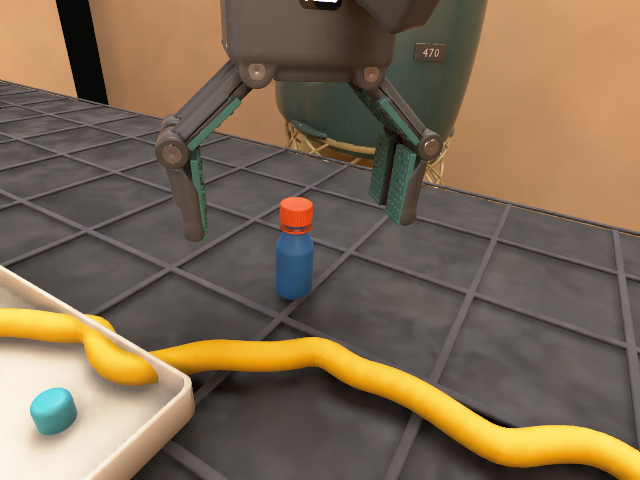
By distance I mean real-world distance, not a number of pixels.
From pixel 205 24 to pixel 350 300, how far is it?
161.2 cm

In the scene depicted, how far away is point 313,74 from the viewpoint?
0.645 ft

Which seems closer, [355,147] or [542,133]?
[355,147]

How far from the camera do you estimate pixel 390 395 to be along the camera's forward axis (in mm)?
204

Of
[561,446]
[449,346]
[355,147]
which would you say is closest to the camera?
[561,446]

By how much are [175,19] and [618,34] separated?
1499 mm

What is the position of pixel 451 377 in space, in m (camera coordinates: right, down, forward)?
(0.075, 0.078, 0.232)

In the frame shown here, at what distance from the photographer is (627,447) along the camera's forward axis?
0.597 ft

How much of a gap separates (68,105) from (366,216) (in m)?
0.639

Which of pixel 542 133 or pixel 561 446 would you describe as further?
pixel 542 133

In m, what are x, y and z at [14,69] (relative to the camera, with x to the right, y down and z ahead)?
(-1.204, -0.672, 1.603)

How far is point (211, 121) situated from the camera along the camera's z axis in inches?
7.60

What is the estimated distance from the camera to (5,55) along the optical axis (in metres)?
1.564

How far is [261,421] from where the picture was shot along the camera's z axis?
0.659 feet

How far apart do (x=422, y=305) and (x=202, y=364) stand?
0.156 metres

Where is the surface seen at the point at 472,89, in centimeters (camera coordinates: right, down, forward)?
(44.5, -43.9, 118.7)

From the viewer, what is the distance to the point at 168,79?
1.777 metres

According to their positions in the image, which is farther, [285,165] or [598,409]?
[285,165]

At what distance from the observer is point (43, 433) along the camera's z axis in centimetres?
17.8

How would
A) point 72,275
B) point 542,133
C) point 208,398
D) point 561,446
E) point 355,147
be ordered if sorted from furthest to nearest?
point 542,133, point 355,147, point 72,275, point 208,398, point 561,446

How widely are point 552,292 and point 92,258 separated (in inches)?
13.99

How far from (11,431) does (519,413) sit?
0.244 m

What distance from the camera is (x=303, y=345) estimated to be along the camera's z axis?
218 mm
